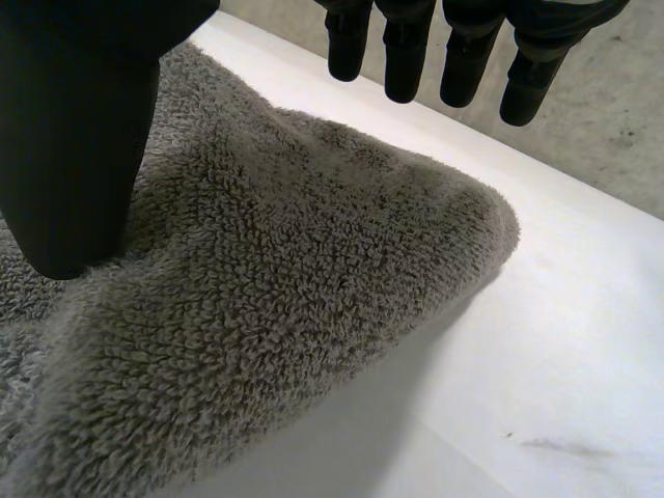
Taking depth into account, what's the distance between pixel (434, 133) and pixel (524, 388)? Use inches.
Somewhere around 15.5 in.
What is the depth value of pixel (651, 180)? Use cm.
Somewhere near 52.1 cm.
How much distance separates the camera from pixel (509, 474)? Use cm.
Roughly 14.3 cm.
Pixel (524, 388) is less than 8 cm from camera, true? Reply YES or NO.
NO
